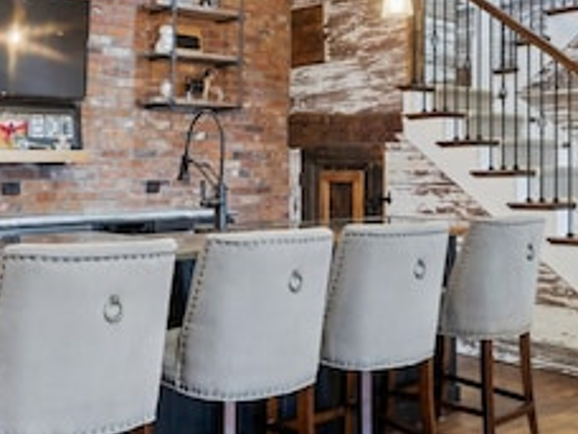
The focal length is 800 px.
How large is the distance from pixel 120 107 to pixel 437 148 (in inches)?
83.4

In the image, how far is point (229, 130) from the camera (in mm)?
5960

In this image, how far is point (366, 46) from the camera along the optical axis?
5.78 metres

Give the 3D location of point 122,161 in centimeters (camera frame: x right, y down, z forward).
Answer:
(-113, -38, 532)

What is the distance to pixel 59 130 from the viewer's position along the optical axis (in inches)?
195

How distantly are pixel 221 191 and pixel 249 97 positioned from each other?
9.69 feet

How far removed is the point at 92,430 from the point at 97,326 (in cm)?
28

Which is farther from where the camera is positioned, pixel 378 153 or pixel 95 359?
pixel 378 153

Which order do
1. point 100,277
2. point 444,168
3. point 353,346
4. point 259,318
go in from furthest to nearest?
point 444,168 → point 353,346 → point 259,318 → point 100,277

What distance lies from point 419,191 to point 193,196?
5.18 ft

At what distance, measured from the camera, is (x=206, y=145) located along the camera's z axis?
5.85 m

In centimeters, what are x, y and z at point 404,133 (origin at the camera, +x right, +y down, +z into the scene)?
(77, -58, 553)

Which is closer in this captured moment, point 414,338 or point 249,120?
point 414,338

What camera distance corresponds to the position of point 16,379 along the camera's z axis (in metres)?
1.89

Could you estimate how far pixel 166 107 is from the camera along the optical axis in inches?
216

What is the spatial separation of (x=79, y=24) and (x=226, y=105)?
119 cm

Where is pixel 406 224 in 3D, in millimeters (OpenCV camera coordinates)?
(391, 20, 2765)

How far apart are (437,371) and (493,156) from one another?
79.0 inches

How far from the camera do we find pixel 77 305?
6.27 feet

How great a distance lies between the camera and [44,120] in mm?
4885

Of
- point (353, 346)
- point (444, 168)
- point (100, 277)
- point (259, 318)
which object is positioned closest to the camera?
point (100, 277)

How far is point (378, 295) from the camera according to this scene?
2.70 m
